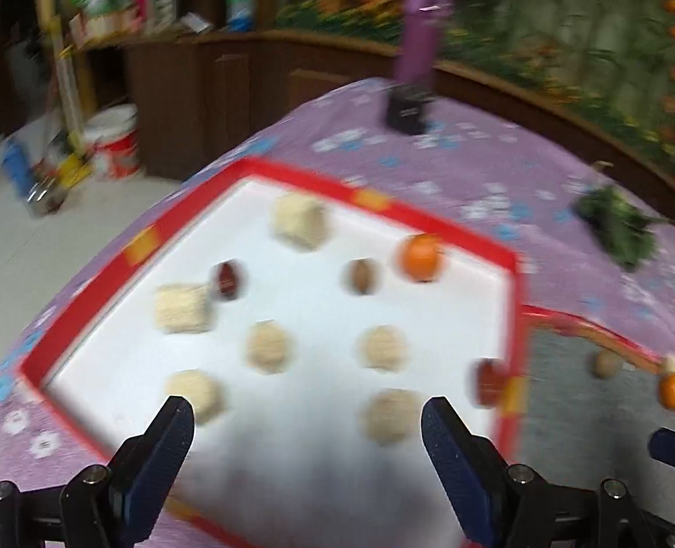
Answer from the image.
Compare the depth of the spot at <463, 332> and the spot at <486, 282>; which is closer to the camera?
the spot at <463, 332>
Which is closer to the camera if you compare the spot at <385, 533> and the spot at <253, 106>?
the spot at <385, 533>
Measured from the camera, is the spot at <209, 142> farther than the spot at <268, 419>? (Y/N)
Y
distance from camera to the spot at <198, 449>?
approximately 15.5 centimetres
